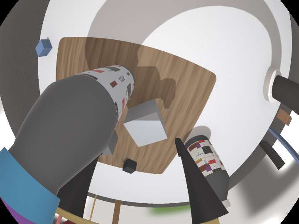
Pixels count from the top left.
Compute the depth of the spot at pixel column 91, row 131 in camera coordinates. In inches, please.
Maybe 1.5 in.

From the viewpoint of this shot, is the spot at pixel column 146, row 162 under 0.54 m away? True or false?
true

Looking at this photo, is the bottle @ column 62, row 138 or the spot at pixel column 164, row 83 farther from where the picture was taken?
The spot at pixel column 164, row 83 is further.

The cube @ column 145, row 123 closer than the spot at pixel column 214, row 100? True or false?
true

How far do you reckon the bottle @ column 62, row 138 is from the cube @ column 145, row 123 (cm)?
~10.6 cm

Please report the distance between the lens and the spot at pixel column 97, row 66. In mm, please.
It's 137 mm away.

